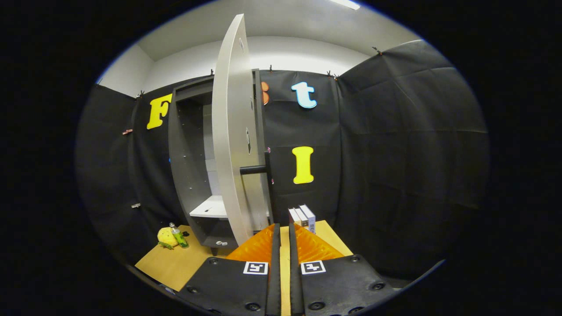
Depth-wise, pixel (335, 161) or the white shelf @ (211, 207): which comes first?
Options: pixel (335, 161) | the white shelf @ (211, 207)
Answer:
the white shelf @ (211, 207)
